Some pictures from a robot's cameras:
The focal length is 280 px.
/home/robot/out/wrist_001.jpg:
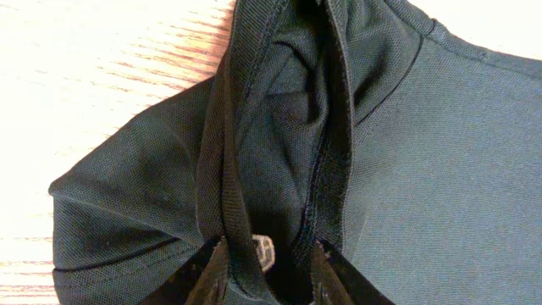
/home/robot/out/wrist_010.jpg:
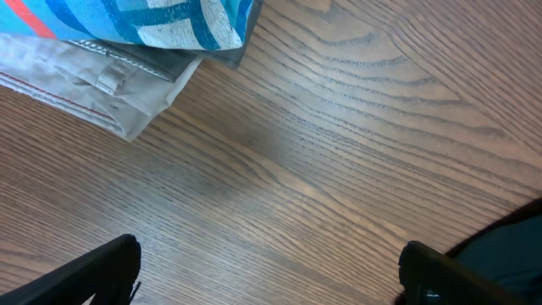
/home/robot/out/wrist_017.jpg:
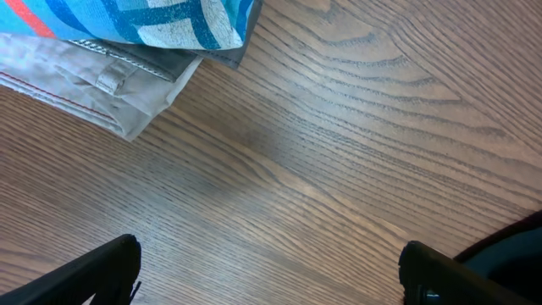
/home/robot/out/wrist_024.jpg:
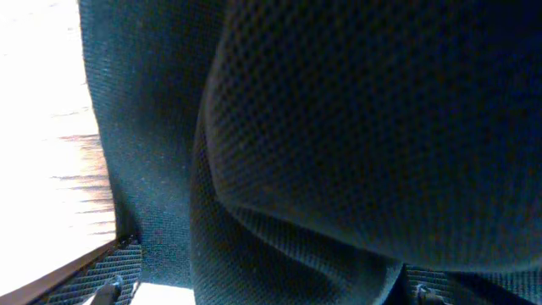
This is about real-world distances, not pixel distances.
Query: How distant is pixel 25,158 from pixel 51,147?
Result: 0.011 m
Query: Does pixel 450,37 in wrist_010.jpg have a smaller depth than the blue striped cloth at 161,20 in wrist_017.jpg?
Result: no
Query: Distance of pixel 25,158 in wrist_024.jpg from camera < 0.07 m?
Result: no
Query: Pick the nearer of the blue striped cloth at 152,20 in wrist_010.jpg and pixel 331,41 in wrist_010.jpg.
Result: the blue striped cloth at 152,20 in wrist_010.jpg
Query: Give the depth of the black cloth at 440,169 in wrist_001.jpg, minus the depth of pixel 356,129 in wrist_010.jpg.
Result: -0.086 m
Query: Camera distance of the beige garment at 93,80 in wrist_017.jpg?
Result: 0.158 m
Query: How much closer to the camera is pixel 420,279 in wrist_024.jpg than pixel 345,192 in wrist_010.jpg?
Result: 0.151 m
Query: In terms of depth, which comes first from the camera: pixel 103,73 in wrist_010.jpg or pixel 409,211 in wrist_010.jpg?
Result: pixel 103,73 in wrist_010.jpg
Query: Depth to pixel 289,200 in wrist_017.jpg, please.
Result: 0.231 m
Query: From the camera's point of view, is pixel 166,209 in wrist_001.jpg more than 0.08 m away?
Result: yes
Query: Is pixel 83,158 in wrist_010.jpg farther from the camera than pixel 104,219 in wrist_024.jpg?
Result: yes
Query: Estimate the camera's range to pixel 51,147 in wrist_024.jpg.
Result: 0.085 m
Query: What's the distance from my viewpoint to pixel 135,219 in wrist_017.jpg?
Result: 0.222 m
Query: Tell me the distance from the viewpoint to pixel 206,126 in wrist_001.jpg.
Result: 0.108 m
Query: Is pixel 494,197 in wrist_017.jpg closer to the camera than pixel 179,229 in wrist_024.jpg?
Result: no
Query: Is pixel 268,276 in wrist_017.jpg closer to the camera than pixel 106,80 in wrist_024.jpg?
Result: no
